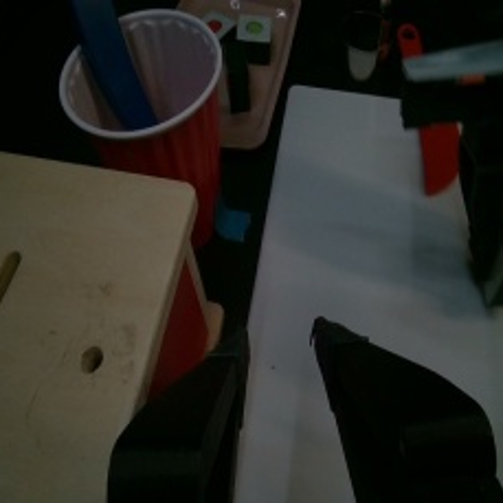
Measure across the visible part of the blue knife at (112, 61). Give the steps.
Physical size ≈ 2.4 cm
Endpoints: (91, 70), (128, 56)
Size in pixels = √((128 − 91)² + (70 − 56)²) = 40 px
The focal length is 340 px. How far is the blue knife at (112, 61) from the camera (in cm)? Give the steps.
Distance = focal length × physical size ÷ size in pixels = 340 × 2.4 ÷ 40 = 20.4 cm
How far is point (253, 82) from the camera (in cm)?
34.8
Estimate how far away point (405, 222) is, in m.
0.274
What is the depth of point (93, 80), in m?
0.216
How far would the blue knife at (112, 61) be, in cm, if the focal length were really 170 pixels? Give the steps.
Distance = focal length × physical size ÷ size in pixels = 170 × 2.4 ÷ 40 = 10.2 cm
